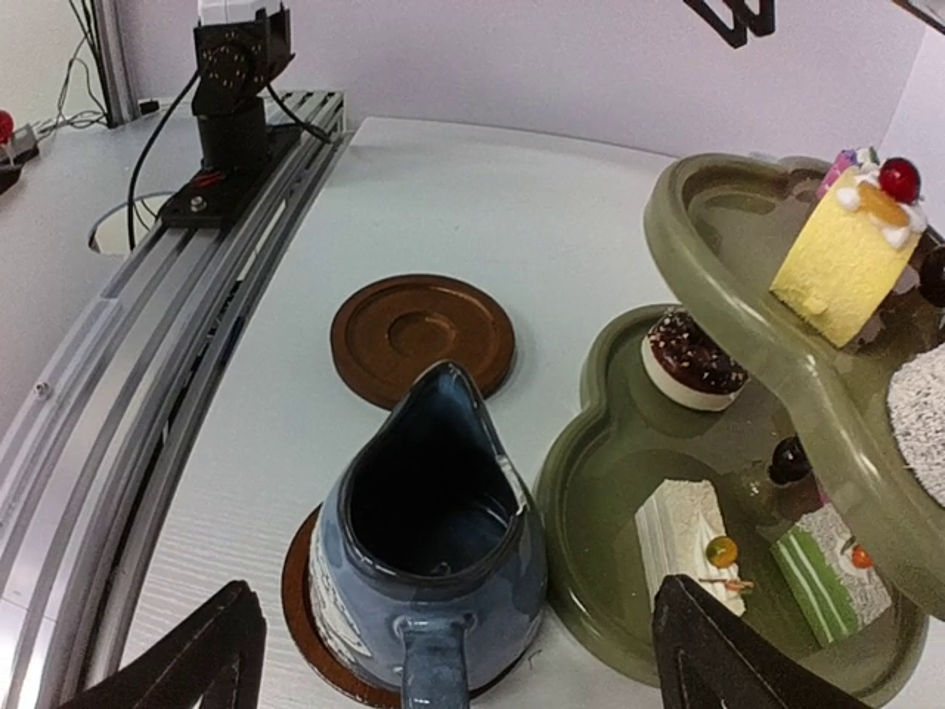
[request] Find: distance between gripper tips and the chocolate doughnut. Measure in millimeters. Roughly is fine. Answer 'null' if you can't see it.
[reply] Approximately 224 mm.
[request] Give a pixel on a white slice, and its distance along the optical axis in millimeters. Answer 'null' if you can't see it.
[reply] (687, 539), 189 mm
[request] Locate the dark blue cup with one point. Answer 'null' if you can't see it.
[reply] (428, 547)
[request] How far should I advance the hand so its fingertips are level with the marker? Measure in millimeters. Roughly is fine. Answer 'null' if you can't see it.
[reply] null
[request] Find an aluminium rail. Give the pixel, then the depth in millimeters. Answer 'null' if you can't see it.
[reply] (161, 340), 278 mm
